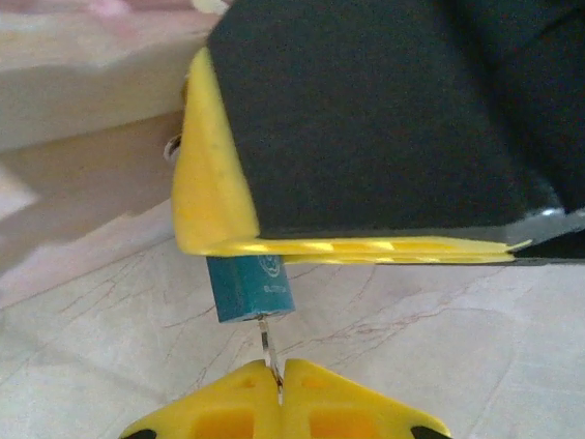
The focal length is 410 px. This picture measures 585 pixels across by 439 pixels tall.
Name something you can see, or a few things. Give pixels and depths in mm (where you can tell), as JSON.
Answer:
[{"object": "thin metal key", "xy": [269, 346]}, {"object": "tiny metal padlock", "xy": [252, 288], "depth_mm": 87}]

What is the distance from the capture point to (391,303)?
0.162 meters

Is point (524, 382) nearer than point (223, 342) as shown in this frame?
No

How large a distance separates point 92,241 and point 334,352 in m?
0.088

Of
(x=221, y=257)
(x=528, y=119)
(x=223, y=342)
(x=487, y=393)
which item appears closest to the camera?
(x=528, y=119)

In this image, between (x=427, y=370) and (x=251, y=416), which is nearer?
(x=251, y=416)

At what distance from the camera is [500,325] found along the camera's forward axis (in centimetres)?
17.5

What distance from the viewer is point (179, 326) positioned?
13.0 centimetres

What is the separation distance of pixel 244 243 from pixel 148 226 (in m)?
0.070

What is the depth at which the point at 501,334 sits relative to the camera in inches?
6.78

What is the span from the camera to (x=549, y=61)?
0.049m

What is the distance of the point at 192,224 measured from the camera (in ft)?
0.247

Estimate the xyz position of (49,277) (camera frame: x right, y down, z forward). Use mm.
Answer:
(-72, 17, 116)

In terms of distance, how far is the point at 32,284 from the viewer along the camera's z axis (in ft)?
0.372

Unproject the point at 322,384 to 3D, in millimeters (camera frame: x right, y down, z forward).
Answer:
(6, 32, 78)

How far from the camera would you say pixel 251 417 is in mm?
68

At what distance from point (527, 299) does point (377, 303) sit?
8.0 centimetres

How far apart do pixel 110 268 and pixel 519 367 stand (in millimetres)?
164
